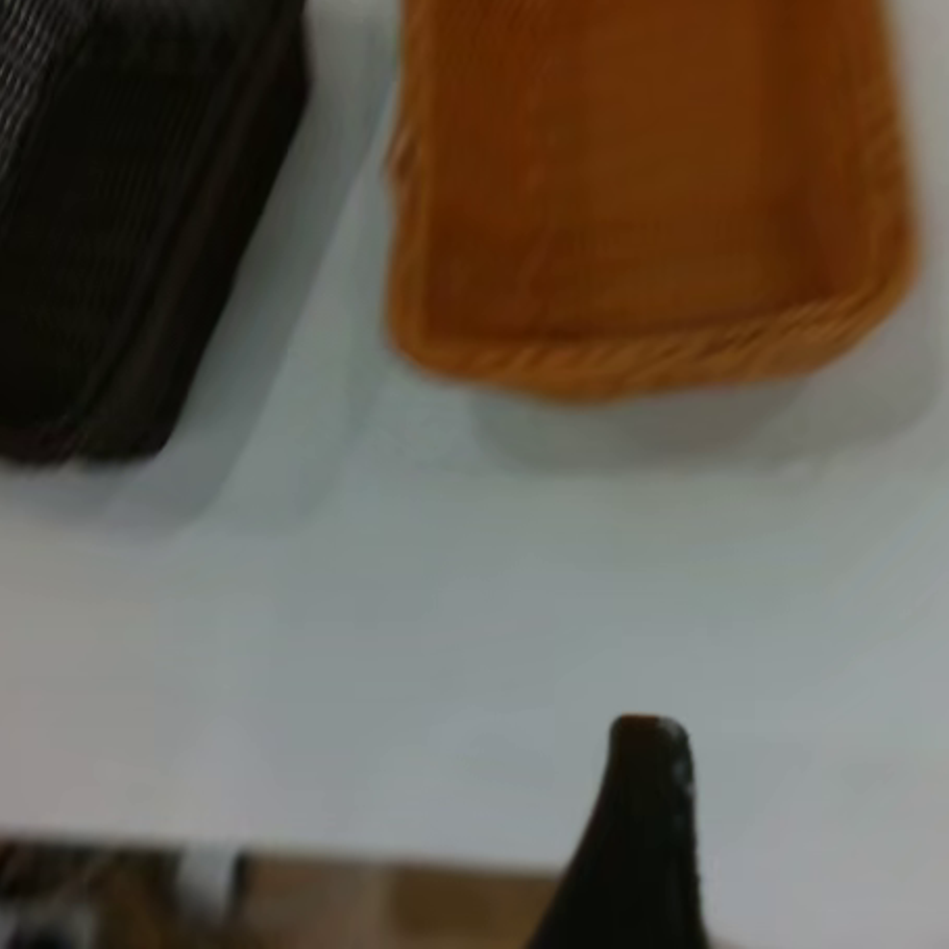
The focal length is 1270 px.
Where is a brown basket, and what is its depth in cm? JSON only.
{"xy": [647, 180], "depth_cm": 56.1}
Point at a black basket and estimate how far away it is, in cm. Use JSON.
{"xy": [88, 199], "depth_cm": 64.9}
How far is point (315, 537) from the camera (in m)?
0.547
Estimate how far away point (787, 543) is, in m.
0.489
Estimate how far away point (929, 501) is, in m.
0.480
